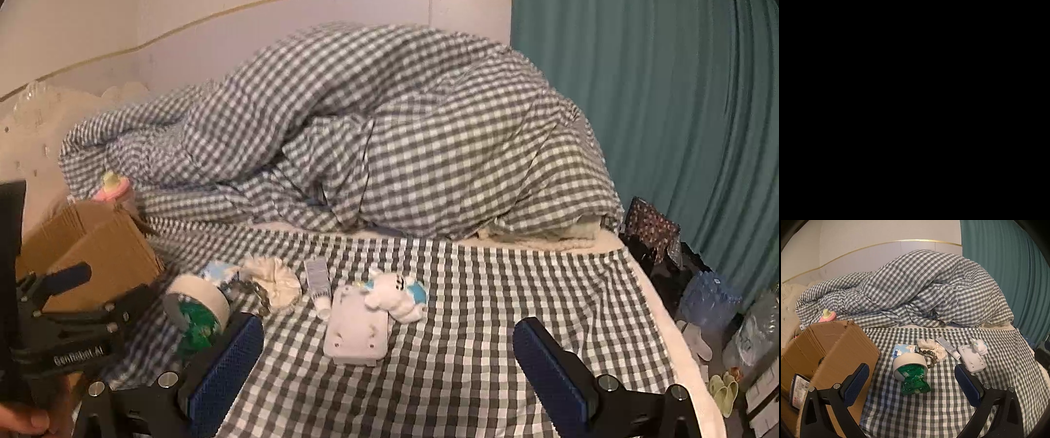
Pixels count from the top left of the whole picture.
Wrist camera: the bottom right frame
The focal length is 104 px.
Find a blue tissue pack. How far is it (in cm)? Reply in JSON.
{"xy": [903, 350], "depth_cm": 31.5}
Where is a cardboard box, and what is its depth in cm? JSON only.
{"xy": [836, 354], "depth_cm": 14.1}
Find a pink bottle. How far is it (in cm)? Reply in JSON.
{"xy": [827, 316], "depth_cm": 31.4}
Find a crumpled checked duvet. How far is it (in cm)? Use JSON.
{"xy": [915, 292], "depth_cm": 37.0}
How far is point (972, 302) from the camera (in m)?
0.344
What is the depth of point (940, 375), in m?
0.257
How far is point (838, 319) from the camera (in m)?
0.424
